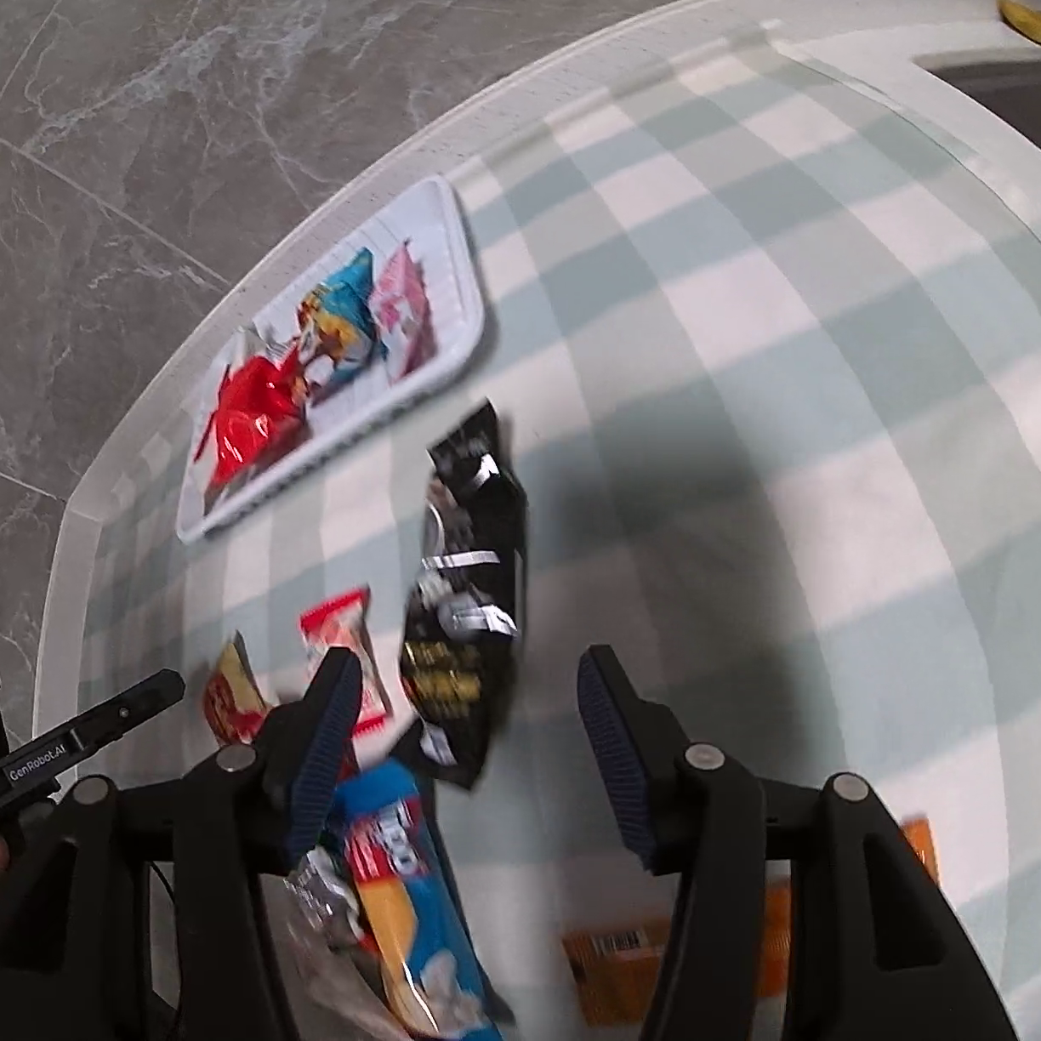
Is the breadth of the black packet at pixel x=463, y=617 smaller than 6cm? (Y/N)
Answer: Y.
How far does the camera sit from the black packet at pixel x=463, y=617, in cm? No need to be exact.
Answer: 18
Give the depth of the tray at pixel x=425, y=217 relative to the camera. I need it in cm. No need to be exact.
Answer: 33
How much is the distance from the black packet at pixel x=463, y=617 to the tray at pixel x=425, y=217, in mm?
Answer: 290
